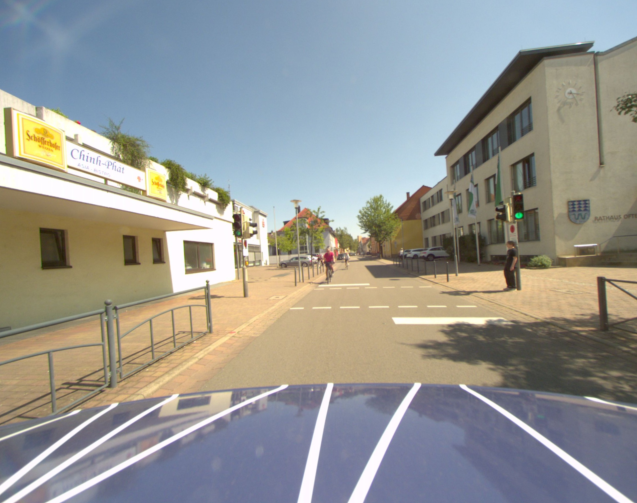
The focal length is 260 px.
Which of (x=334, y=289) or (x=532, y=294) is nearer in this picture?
(x=532, y=294)

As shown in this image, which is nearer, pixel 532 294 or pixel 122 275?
pixel 532 294

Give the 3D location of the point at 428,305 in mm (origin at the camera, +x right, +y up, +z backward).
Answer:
(3256, -1582, -7403)

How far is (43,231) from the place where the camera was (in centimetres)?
665

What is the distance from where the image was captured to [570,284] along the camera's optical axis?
903 centimetres

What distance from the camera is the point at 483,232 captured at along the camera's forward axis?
2070 cm

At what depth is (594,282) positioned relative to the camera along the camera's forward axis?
8.90 m

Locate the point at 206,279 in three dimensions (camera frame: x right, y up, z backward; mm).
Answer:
(-5844, -1478, -13918)

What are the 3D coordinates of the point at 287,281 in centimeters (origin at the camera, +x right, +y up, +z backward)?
(-186, -186, -1581)

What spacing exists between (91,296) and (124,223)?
7.55ft

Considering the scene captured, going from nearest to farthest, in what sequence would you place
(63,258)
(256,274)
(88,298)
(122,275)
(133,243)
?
(63,258) < (88,298) < (122,275) < (133,243) < (256,274)

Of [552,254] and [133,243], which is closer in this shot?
[133,243]

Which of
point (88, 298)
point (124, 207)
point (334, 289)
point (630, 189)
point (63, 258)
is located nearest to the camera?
point (124, 207)

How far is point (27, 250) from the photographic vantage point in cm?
631

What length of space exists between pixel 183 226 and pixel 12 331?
4396 mm

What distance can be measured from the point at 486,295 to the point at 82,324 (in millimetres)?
11755

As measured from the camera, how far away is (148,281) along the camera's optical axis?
9.89m

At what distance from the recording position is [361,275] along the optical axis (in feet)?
61.3

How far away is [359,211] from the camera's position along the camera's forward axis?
4674 cm

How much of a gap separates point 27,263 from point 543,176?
2114 cm

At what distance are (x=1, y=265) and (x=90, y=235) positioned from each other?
2108mm

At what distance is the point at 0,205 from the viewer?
15.8 feet

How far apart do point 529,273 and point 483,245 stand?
27.1 feet
